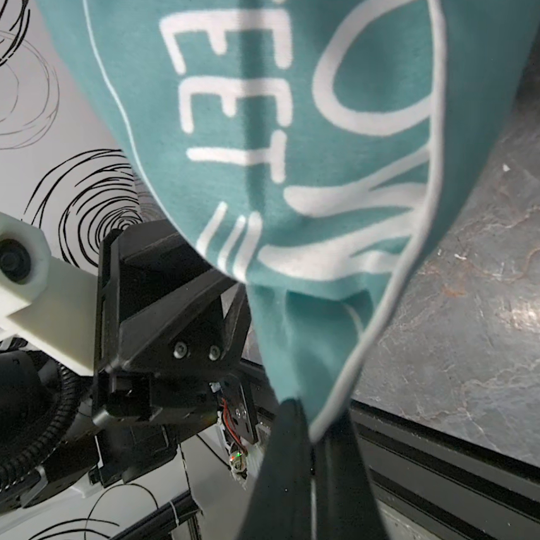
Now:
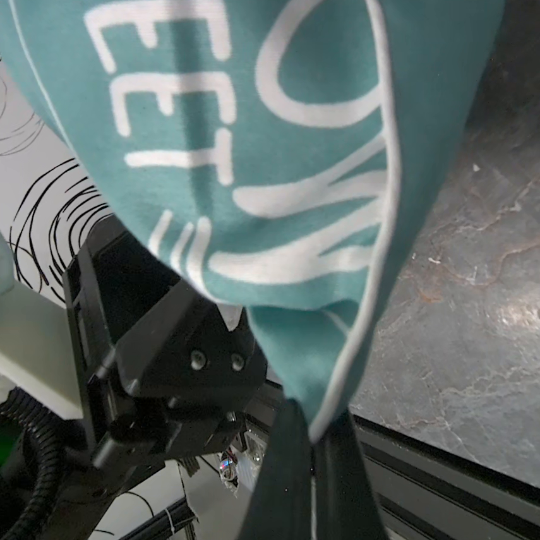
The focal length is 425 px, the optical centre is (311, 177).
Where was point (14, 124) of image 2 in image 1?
[25, 118]
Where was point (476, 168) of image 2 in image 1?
[506, 168]
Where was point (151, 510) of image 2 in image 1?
[155, 502]
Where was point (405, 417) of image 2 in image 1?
[425, 409]
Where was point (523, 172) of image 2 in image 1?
out of view
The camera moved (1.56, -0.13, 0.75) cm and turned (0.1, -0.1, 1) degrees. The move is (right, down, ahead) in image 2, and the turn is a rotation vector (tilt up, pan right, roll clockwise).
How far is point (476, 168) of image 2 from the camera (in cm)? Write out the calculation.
Same point in image 1: (506, 168)
Lens distortion: small
With the camera's turn undone = (506, 168) rotated by (-0.1, 0.1, -1) degrees = (507, 165)
Disparity in x = 507 - 476 = 31 px
Pixels from centre = 507 - 311 = 196 px
Depth = (focal length × move right - pixels from centre × move ahead) / disparity = (425 × 1.56 - 196 × 0.75) / 31 = (663 - 147) / 31 = 516 / 31 = 16.6 cm
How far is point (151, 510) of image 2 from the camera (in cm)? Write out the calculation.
Same point in image 1: (155, 502)
Lens distortion: small, but non-square pixels can throw off triangulation
Depth ≈ 76.2 cm
